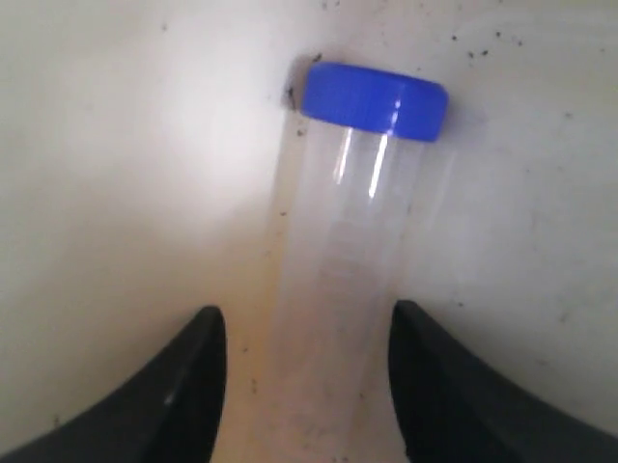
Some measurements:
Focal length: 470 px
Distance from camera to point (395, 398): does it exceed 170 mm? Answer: No
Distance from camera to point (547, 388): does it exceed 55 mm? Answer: Yes
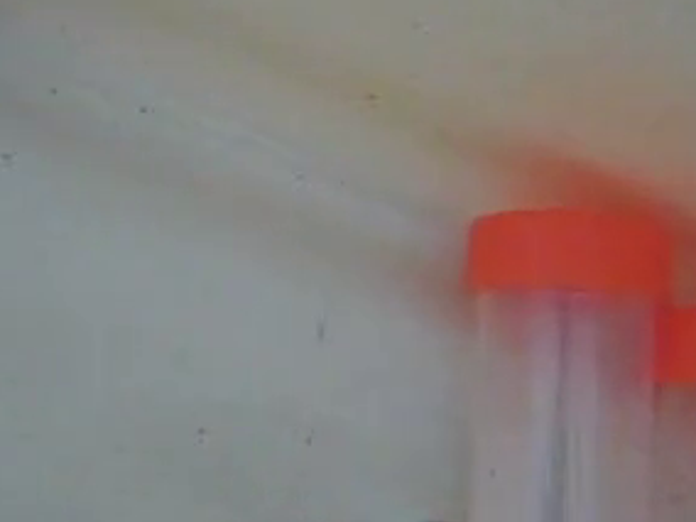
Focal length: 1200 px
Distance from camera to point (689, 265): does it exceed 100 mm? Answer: Yes
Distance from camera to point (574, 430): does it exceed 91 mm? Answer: Yes
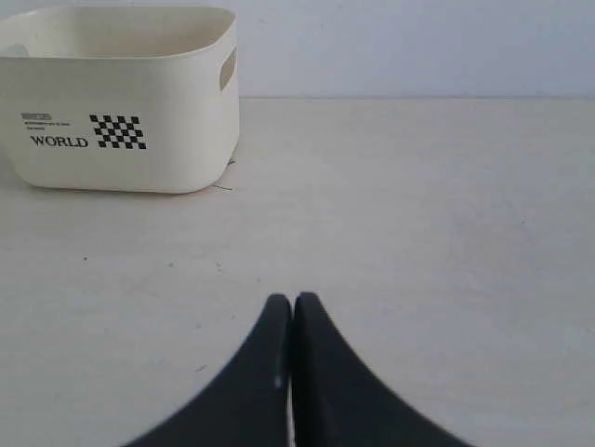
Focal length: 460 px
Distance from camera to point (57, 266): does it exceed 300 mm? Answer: Yes
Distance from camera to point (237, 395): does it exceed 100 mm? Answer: No
